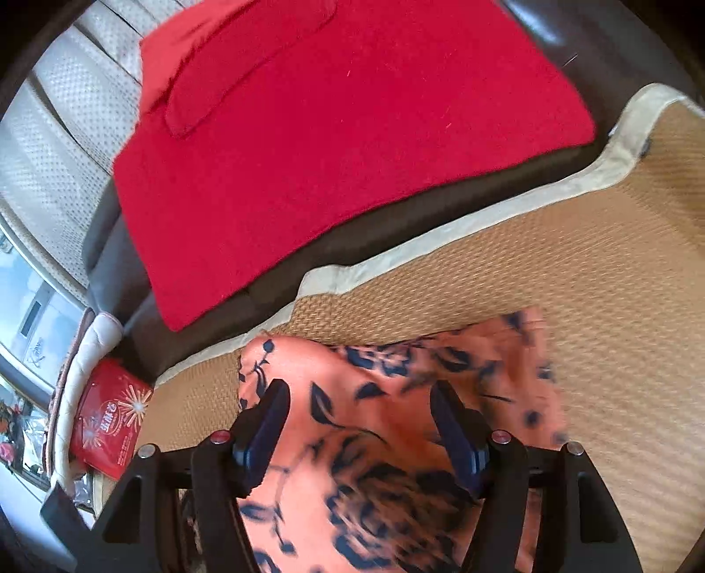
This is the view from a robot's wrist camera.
1. Give the 3D distance separating the surface at x=243, y=393 and the surface at x=243, y=180.
12.4 in.
2. Give the 3D distance separating the surface at x=506, y=504 and the surface at x=196, y=291.
20.9 in.
3. Give the 3D distance separating the surface at x=273, y=115 and the surface at x=388, y=200.
8.6 in.
4. Depth of the surface at x=388, y=200 from the viewer?
12.6 in.
5. Does the surface at x=243, y=180 fall at a range of less than 10 in from the camera?
No.
6. quick check: the surface at x=273, y=115 or the surface at x=506, y=504 closer to cam?
The surface at x=506, y=504.
7. What depth would a depth sensor at the camera report for the surface at x=511, y=178?
10.9 in.
